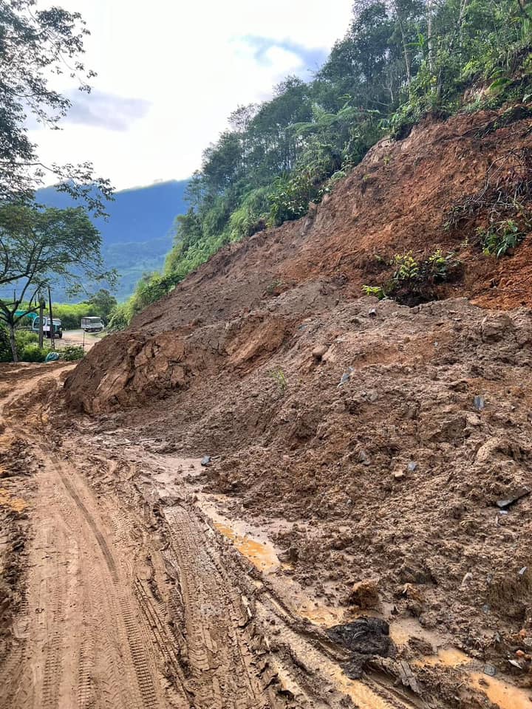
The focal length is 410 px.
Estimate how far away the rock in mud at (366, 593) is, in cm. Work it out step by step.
Opposite edges: (349, 595), (379, 595)
True span ≈ 22.7 cm
Span in the image = 379 - 349 = 30 px
Distance from the camera = focal length · true span / span in the image = 410 · 22.7 / 30 = 310.2 cm
